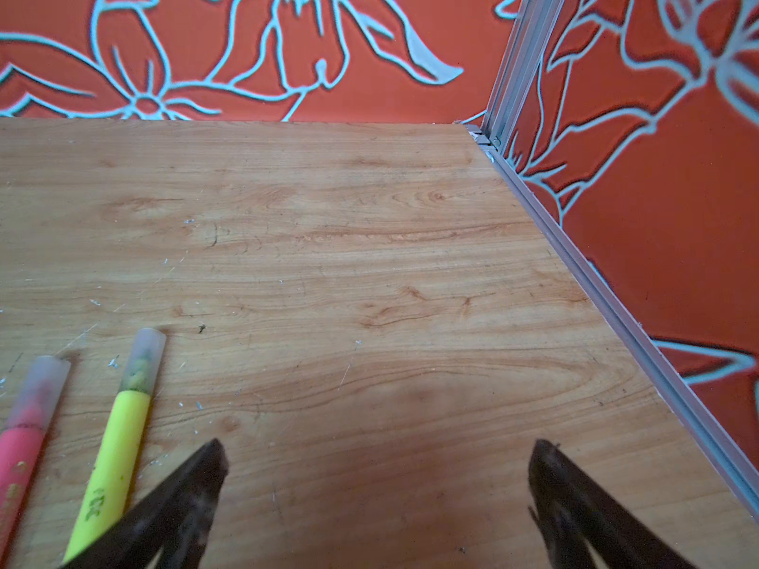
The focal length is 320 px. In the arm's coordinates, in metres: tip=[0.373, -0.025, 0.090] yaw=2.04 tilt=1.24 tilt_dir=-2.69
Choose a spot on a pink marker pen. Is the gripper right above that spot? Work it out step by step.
Pink marker pen: at (11, 453)
Where the gripper would land: (361, 512)
Offset right in the picture ≈ -0.155 m
Offset up in the picture ≈ 0.017 m
Picture right, in the arm's axes = (cos(yaw), sin(yaw)) = (cos(2.04), sin(2.04)) = (-0.452, 0.892)
Picture up, in the arm's axes = (-sin(yaw), cos(yaw)) = (-0.892, -0.452)
Move = offset right × picture right + offset up × picture up = -0.155 × (-0.452, 0.892) + 0.017 × (-0.892, -0.452) = (0.055, -0.146) m
Goal = tip + move = (0.373, -0.025) + (0.055, -0.146) = (0.428, -0.171) m
Length of the move = √(0.055² + (-0.146)²) = 0.156 m
Lined up (within 0.02 m)? 0.156 ≥ 0.02, so no
